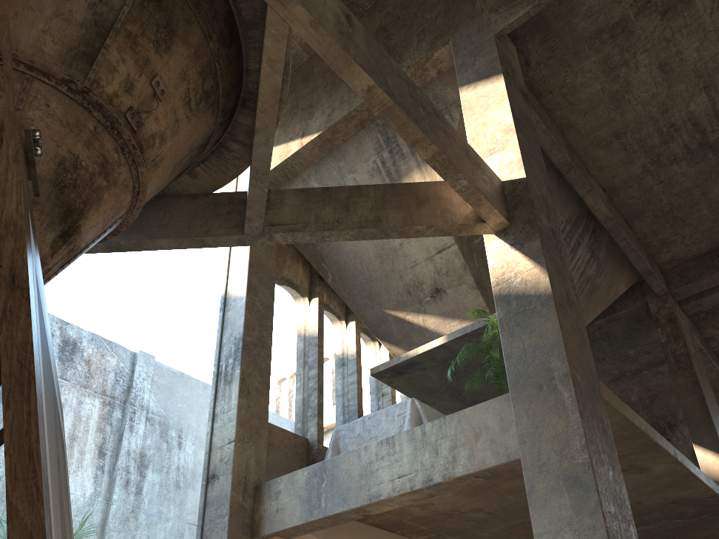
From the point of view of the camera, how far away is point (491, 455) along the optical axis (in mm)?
6205

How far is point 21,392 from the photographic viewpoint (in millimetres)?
504

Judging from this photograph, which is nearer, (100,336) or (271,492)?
(271,492)

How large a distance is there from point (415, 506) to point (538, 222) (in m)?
4.28

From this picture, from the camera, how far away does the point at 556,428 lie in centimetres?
547

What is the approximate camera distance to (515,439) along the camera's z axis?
6.12 m

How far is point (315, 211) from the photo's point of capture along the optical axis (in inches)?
282

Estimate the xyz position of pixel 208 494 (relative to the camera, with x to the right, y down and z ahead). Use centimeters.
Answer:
(-198, 293, 822)

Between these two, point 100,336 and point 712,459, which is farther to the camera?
point 100,336

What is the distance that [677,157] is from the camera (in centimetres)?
1124

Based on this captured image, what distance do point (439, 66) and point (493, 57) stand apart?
1.35m

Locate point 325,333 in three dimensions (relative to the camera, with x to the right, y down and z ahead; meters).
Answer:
(-3.35, 6.18, 63.05)

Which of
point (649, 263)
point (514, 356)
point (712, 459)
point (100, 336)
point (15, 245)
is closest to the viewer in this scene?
point (15, 245)

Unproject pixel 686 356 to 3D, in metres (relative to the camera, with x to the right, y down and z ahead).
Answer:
(6.30, 1.68, 12.40)

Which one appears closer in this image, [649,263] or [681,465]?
[681,465]

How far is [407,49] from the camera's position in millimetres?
10065

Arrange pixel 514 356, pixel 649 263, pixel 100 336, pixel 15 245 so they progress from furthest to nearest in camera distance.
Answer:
pixel 100 336 > pixel 649 263 > pixel 514 356 > pixel 15 245

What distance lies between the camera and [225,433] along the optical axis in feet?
28.2

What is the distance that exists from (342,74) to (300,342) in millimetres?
44077

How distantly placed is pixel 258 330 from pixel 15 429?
30.7ft

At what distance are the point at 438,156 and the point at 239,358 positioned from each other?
4500mm

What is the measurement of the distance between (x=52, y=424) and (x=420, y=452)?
6398 mm

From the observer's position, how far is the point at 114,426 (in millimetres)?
47824
